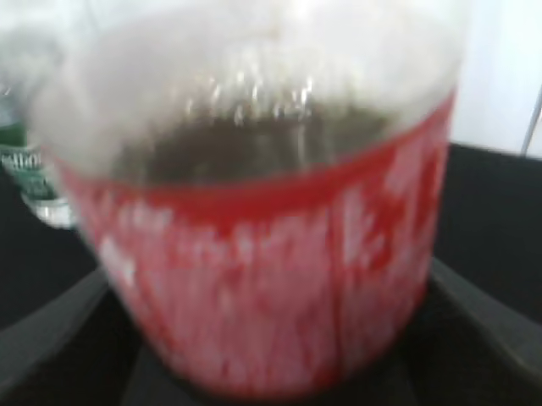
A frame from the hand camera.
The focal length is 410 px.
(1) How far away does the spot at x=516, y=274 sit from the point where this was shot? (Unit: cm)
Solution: 22.0 centimeters
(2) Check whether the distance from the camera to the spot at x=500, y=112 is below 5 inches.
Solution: no
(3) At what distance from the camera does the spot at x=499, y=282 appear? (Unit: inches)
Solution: 8.6 inches
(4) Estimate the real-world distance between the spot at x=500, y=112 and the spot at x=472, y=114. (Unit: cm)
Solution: 1.8 centimeters
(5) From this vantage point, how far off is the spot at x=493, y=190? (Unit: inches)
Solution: 10.6 inches
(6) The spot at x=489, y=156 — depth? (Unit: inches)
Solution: 11.8 inches
